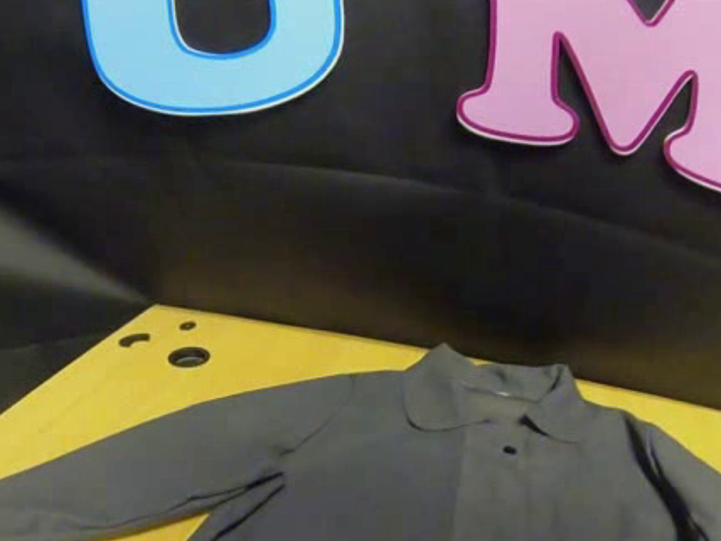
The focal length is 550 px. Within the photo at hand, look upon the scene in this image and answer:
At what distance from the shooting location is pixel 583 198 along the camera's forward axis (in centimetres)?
54.0

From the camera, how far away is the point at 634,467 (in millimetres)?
479

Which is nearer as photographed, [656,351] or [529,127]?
[529,127]

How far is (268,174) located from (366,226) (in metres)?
0.128

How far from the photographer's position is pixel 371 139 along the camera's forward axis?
22.00 inches

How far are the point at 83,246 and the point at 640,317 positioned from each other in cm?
75.3

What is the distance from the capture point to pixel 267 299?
0.724m

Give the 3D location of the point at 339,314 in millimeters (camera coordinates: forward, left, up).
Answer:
(707, 27, -65)

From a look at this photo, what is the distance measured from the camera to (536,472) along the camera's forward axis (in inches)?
18.46

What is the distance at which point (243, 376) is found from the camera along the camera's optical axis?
0.630 m

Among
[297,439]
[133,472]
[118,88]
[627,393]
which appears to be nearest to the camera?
[133,472]

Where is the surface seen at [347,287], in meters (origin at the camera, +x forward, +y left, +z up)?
(0.677, 0.016, -0.024)

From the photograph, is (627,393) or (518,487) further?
(627,393)

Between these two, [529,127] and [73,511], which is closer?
[73,511]

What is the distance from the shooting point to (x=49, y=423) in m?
0.496

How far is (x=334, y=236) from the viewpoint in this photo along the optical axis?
25.06 inches

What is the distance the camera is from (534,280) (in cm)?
60.9

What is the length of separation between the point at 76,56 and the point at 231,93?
21.2 cm

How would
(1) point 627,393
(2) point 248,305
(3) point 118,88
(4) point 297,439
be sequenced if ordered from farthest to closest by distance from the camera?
(2) point 248,305 > (1) point 627,393 > (3) point 118,88 > (4) point 297,439

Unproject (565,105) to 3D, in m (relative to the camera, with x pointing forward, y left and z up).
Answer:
(0.493, -0.207, 0.195)

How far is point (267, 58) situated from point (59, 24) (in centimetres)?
27.2

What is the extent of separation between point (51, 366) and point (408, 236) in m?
0.610

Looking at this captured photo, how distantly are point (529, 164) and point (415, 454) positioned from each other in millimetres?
350
